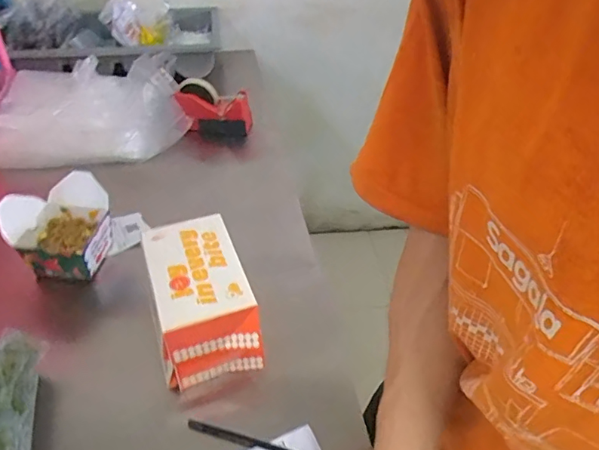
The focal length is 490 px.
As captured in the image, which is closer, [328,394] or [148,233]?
[148,233]

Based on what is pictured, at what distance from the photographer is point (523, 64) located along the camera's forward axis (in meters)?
0.237

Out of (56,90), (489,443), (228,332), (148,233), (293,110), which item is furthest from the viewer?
(293,110)

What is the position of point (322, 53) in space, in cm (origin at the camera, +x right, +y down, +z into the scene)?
(6.3, -46.8, 134.7)

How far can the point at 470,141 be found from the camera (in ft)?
0.940

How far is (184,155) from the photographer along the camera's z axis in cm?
102.9

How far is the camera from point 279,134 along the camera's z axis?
119.5cm

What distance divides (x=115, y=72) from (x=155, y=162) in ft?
0.884

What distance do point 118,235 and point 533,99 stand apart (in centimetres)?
68.5

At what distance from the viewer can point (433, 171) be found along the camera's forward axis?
0.380 m

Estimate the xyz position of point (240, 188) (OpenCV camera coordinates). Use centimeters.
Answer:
(-13.8, -8.5, 114.5)

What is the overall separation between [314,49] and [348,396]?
938mm

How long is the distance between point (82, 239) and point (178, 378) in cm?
29.2

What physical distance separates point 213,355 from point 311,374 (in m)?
0.729

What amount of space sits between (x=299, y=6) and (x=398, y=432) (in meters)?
1.261

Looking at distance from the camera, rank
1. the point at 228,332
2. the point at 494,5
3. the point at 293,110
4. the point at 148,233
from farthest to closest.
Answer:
the point at 293,110 > the point at 148,233 > the point at 228,332 > the point at 494,5

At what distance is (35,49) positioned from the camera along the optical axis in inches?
43.42

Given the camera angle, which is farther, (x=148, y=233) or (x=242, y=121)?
(x=242, y=121)

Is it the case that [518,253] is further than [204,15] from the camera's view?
No

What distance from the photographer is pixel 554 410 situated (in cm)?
27.1

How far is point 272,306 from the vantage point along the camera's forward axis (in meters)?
1.241

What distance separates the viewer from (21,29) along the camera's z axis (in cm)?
112.6

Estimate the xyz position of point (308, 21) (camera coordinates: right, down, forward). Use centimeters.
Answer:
(2.4, -56.8, 137.7)
